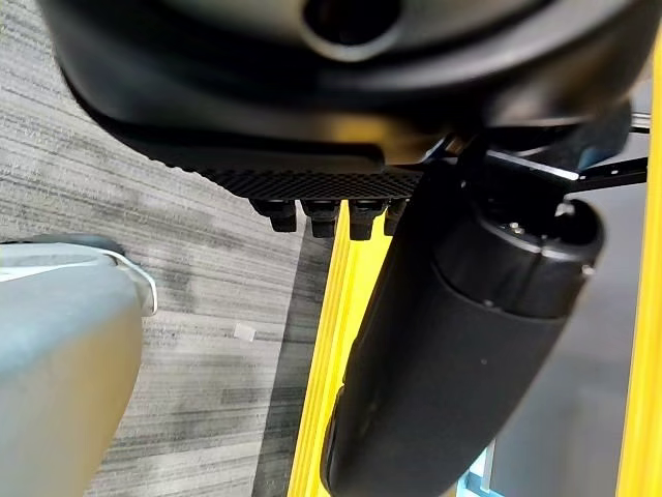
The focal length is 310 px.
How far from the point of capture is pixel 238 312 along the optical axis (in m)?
0.580

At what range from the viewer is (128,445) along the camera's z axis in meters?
0.478

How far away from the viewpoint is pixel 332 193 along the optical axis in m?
0.092

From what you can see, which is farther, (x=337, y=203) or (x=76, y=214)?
(x=76, y=214)

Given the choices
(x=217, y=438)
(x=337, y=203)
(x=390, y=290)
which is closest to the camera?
(x=390, y=290)

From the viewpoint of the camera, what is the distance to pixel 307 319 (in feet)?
2.198

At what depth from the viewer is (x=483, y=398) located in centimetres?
6.4

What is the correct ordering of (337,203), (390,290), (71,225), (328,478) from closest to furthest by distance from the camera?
(390,290) < (328,478) < (337,203) < (71,225)

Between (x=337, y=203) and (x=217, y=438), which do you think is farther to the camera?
(x=217, y=438)

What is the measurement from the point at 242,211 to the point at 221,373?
0.297 metres

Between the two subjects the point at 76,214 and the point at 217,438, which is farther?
the point at 217,438

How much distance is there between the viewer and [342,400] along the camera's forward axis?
3.03 inches

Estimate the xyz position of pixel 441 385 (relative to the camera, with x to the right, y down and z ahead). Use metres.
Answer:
(0.019, 0.025, 0.062)

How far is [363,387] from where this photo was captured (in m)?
0.069

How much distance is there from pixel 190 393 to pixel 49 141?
0.436 metres

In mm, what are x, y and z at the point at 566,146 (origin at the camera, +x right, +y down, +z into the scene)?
(39, -20, 55)

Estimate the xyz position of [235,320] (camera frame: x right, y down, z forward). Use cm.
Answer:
(-20.5, 11.1, 57.6)

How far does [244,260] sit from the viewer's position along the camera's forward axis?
58.6 cm

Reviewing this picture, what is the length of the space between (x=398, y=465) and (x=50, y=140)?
605 millimetres

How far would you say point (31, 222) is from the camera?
0.424m

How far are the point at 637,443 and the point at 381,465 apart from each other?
0.292 metres

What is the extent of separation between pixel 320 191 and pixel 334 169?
0.068 ft

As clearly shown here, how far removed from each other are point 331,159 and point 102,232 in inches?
21.53
